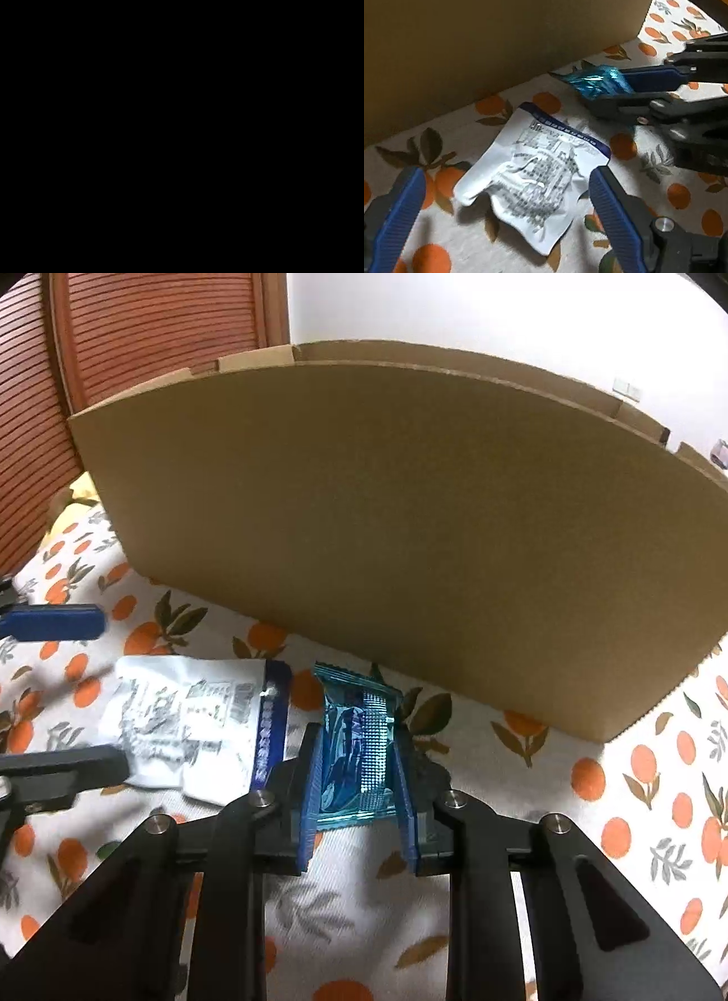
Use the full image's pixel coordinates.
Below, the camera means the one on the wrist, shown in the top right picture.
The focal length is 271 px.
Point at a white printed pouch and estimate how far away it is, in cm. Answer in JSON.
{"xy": [533, 181], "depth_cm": 13.3}
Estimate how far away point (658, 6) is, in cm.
31.4
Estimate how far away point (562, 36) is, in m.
0.19
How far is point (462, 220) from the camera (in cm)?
13.3
